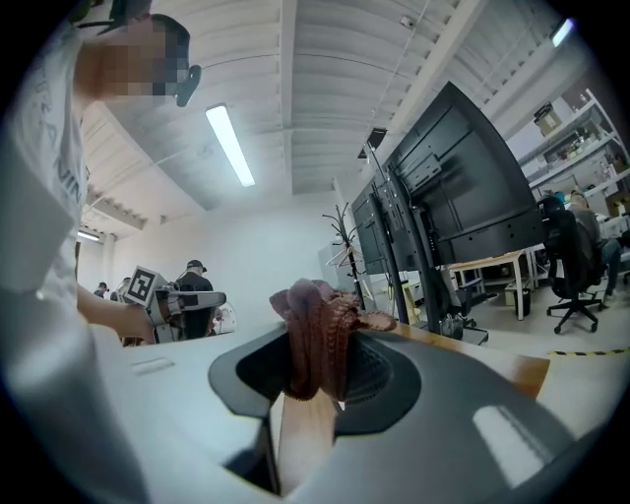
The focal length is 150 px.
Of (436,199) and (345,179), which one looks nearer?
(436,199)

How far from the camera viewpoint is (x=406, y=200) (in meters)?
0.597

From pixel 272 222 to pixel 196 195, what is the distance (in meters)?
1.450

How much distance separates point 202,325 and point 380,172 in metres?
0.958

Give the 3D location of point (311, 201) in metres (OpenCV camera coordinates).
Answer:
(-0.136, -0.924, 2.758)

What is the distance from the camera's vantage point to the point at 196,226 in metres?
2.300

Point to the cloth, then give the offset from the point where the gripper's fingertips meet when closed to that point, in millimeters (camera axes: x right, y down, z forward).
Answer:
[319,331], offset (7, -2, -20)

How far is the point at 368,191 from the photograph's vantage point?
107.0cm

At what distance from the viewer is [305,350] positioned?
3.37 inches

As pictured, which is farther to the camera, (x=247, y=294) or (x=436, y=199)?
(x=247, y=294)

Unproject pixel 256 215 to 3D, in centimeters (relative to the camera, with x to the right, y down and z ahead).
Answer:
(-111.6, -62.1, 251.7)

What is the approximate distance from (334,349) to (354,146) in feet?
8.775

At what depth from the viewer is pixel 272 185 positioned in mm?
2537

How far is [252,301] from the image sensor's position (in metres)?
2.153

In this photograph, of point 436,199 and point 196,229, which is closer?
point 436,199

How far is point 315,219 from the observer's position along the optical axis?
2662 mm

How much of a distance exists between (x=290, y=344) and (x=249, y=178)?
2111 millimetres

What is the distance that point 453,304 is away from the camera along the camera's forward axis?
1033mm
